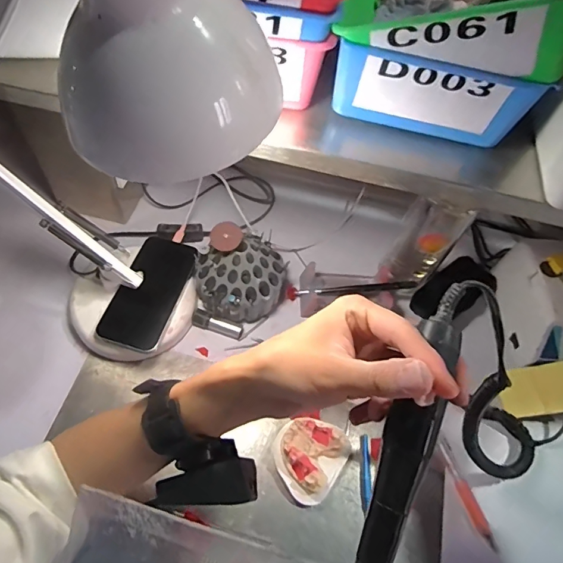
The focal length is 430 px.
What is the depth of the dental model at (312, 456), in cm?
42.8
